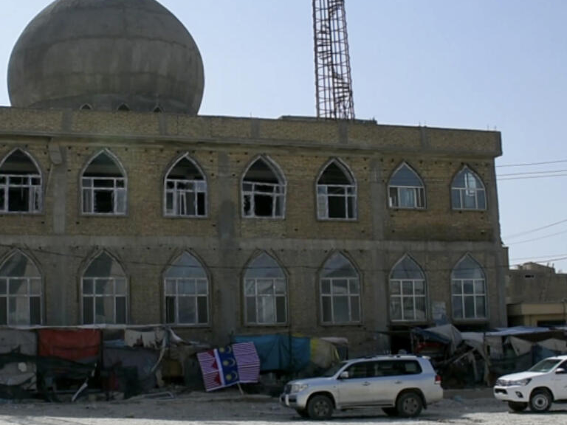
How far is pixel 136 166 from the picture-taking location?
31333 mm

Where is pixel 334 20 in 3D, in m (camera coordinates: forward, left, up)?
(48.59, -2.44, 9.15)

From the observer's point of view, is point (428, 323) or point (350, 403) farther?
point (428, 323)

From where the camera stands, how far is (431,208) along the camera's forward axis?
34532 mm

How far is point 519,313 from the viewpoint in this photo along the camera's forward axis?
4020cm

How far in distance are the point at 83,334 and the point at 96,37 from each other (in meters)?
11.6

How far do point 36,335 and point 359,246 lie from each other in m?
11.4

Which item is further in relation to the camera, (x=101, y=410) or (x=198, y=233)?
(x=198, y=233)

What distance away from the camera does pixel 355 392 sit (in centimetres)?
2154

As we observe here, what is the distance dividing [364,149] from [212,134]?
5.22m

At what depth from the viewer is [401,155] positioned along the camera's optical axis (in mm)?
34430

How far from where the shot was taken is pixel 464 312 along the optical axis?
34.5 m

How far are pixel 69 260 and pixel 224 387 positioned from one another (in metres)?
6.22

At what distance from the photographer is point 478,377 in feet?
99.9

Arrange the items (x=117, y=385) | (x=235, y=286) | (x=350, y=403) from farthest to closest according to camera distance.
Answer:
(x=235, y=286), (x=117, y=385), (x=350, y=403)

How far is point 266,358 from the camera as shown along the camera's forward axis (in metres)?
28.9

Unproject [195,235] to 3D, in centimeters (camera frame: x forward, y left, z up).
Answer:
(3159, 274, -70)

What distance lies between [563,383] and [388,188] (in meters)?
12.4

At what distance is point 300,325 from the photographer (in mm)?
32394

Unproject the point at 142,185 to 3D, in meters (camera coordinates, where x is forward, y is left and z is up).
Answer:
(31.27, 4.36, 0.83)

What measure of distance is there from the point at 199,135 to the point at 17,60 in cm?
821

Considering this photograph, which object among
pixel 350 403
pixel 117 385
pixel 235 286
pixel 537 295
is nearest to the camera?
pixel 350 403

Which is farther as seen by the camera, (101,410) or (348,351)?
(348,351)
